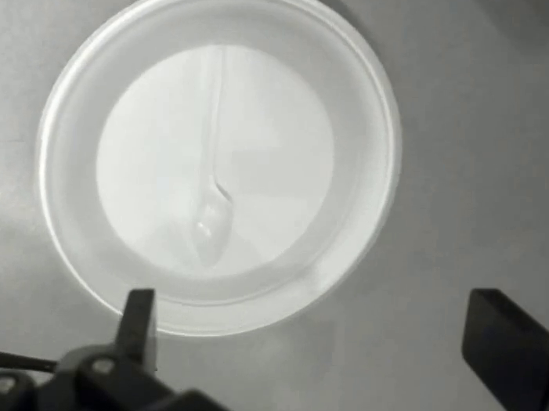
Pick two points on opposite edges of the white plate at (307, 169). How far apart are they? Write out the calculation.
Physical span: about 21.7 cm
Opposite edges: (39, 190), (398, 124)
Apparent span = sqrt((398 - 39)^2 + (190 - 124)^2) = 365 px
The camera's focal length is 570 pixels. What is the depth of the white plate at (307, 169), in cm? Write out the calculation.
Depth = focal length * physical span / apparent span = 570 * 21.7 / 365 = 33.9 cm
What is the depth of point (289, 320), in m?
0.42
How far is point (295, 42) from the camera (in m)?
0.33
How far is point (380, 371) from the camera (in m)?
0.46
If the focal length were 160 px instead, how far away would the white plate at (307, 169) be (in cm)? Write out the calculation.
Depth = focal length * physical span / apparent span = 160 * 21.7 / 365 = 9.5 cm
